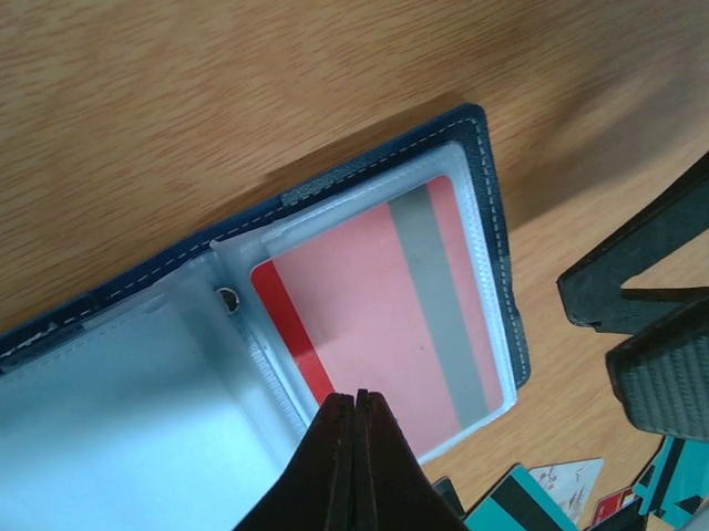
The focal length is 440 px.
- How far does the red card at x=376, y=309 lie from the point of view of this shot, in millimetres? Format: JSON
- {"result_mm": 111}
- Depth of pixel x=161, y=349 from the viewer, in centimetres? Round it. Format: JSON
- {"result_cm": 9}
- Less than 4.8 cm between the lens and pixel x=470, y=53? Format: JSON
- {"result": false}
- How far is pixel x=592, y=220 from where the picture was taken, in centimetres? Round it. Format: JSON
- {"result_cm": 15}
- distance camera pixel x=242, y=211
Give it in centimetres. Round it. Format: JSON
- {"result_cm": 10}
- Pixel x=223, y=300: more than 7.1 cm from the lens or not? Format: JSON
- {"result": true}
